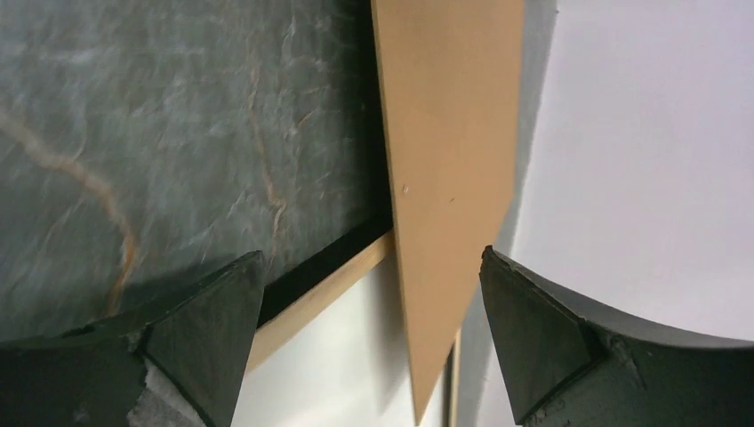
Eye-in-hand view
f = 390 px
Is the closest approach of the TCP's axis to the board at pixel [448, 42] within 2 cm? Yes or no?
No
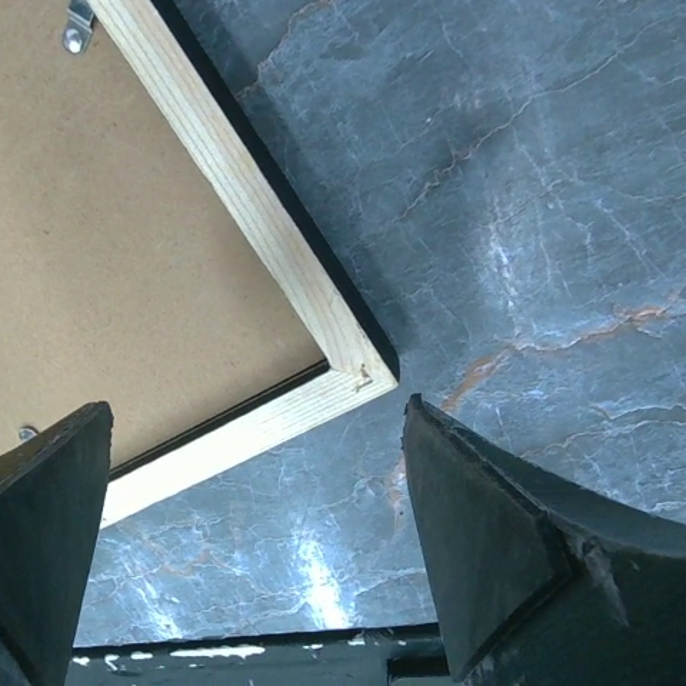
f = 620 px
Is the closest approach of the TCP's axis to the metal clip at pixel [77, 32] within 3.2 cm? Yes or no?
No
